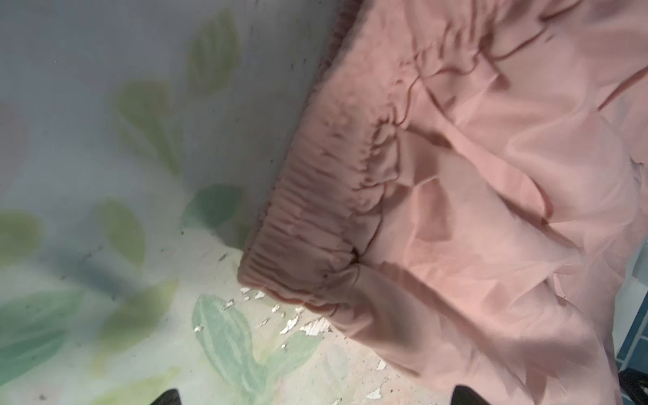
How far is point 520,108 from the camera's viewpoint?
143mm

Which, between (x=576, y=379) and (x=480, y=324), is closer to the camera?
(x=480, y=324)

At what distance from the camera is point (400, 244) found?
142 millimetres

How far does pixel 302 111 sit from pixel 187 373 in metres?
0.125

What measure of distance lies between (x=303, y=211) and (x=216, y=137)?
4.6 cm

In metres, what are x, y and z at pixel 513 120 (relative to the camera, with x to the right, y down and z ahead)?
(0.094, -0.037, 0.146)

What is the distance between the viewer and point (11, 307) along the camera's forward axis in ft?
0.283

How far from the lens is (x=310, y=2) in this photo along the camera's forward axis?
125 millimetres

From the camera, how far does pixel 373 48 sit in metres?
0.126

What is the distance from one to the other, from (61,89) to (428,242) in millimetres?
159

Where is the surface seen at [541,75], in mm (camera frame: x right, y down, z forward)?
(97, -52, 135)

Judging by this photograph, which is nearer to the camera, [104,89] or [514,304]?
[104,89]

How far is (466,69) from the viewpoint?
0.131m

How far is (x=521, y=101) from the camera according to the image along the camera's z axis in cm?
14.1

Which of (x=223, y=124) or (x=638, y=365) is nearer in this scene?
(x=223, y=124)

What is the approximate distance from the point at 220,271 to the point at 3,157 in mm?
76

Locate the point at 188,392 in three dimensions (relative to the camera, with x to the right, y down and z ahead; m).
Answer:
(-0.065, 0.085, 0.119)

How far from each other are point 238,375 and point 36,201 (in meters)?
0.107

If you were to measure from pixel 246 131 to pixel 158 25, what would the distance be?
42 millimetres

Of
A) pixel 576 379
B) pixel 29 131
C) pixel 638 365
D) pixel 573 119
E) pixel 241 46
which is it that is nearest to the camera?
pixel 29 131

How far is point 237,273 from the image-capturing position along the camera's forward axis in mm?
122

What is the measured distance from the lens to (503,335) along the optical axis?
0.202 metres

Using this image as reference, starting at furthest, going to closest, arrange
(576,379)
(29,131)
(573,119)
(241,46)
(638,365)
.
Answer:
(638,365), (576,379), (573,119), (241,46), (29,131)
